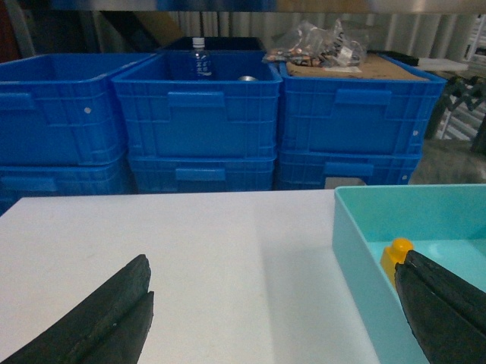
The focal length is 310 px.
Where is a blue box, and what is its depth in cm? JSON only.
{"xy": [179, 117], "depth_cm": 59.1}
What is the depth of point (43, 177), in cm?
60.3
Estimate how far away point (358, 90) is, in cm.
59.2
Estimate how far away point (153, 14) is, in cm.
135.6
